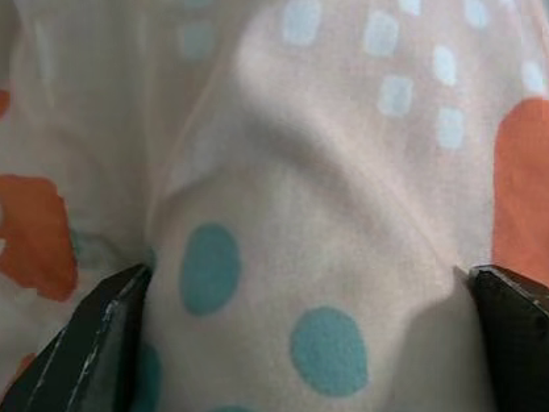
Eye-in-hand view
- Roughly how far is the spot at 104,232 from the spot at 325,336 in the actual scene in inches?
- My estimate is 2 in.
- Depth check: which is nearer the camera, the spot at 374,36 or the spot at 396,395?
- The spot at 396,395, I think.
- The spot at 104,232 or the spot at 95,411, farther from camera?
- It's the spot at 104,232.
